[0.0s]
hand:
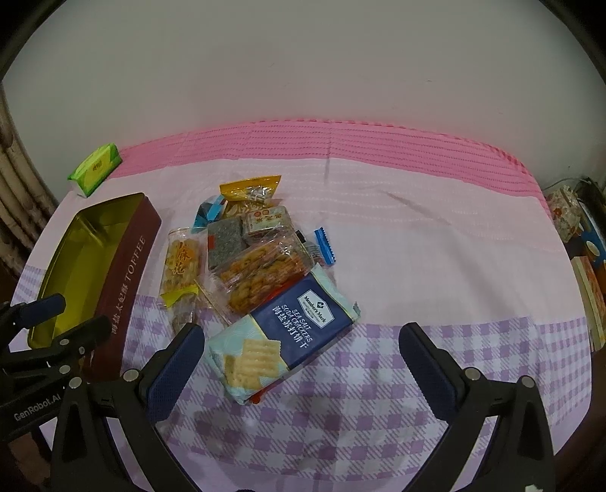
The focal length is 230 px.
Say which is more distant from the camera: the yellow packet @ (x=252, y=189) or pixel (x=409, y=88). The farther one is pixel (x=409, y=88).
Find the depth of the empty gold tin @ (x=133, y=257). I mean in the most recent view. Estimated at 227 mm.
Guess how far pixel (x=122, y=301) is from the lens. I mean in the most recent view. Depth: 204 mm.
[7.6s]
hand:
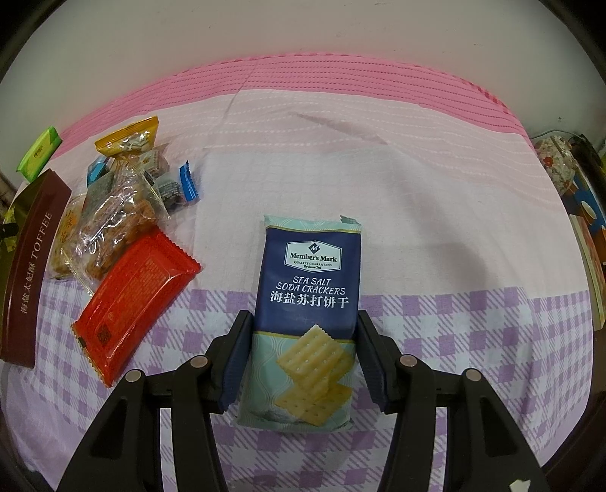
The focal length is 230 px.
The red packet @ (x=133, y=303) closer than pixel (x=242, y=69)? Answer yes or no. yes
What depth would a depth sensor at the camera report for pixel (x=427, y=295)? The camera is 136 mm from pixel (x=427, y=295).
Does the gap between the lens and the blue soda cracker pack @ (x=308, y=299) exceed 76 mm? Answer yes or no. yes
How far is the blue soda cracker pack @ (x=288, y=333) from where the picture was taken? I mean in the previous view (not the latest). About 169 mm.
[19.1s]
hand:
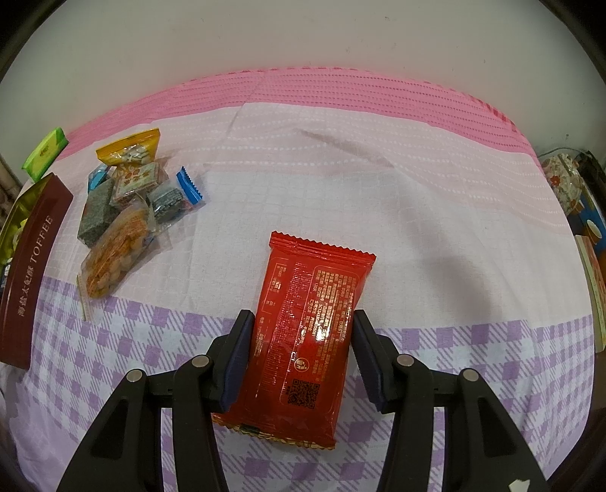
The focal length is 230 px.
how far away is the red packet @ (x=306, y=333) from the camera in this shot 106 mm.
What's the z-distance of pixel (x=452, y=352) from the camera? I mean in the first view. That's 185 mm.
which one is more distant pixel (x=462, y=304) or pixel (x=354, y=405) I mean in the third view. Farther: pixel (x=462, y=304)
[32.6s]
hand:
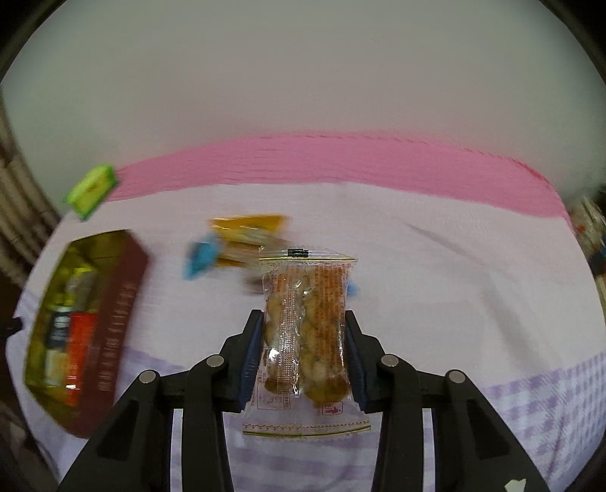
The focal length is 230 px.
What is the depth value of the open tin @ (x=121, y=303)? Close to 181 mm.
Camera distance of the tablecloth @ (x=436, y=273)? 198 mm or so.
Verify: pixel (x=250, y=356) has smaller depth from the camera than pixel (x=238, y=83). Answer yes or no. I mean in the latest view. yes
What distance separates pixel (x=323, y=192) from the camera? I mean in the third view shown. 166 mm, roughly.
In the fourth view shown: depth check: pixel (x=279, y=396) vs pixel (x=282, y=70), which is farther The farther one is pixel (x=282, y=70).
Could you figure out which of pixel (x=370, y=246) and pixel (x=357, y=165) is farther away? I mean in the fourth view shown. Pixel (x=357, y=165) lies farther out.
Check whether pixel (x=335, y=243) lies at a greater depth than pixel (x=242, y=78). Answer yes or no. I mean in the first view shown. no
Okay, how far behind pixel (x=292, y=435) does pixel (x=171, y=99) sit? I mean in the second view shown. Depth difference is 139 mm.
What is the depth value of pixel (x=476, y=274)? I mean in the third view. I'd say 133 mm.
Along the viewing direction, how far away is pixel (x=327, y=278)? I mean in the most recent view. Its depth is about 121 mm.
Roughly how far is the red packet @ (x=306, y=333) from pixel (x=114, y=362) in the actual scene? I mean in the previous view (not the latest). I get 131 mm.
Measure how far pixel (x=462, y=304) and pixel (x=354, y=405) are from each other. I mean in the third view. About 93 mm apart.
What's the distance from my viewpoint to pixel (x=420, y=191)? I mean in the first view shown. 306 mm or so.
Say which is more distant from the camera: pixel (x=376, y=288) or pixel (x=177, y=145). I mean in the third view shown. Pixel (x=177, y=145) is further.
